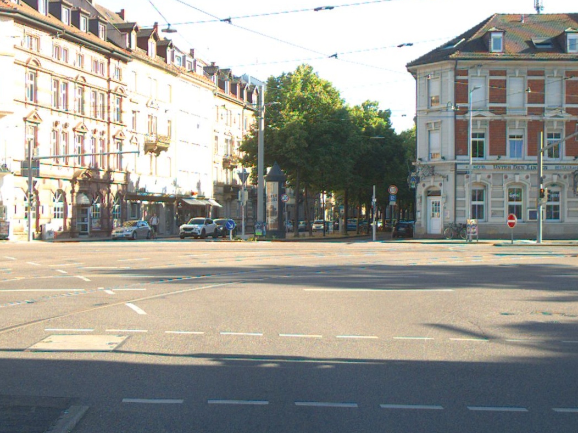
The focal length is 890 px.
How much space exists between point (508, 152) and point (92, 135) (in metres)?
32.3

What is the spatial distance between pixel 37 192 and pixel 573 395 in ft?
190

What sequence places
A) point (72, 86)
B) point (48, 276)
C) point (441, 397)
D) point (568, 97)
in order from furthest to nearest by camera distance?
point (72, 86)
point (568, 97)
point (48, 276)
point (441, 397)

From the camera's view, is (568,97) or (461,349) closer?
(461,349)

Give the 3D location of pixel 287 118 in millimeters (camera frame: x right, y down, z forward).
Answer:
(-118, -7073, 67260)

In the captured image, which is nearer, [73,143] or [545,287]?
[545,287]

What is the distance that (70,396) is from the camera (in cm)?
704

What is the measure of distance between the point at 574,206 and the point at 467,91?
10003 millimetres

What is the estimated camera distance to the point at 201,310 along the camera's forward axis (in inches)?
514

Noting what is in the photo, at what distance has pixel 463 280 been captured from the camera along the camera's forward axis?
19.3 meters

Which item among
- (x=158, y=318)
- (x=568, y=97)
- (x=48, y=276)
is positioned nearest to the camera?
(x=158, y=318)

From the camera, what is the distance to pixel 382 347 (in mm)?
9975

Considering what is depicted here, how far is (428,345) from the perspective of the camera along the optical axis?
1026cm

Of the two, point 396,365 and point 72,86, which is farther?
point 72,86

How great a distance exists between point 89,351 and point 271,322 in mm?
3309

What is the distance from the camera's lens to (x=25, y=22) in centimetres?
5974

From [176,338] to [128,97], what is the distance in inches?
2692

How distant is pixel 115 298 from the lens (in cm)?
1452

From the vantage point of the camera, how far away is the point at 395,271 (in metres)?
21.7

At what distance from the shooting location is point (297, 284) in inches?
702

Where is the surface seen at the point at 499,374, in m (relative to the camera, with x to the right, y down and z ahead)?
(1.99, 1.44, 8.50)

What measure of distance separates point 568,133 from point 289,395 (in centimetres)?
5480

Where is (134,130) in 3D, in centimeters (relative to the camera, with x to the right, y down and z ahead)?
(-1365, -727, 7786)
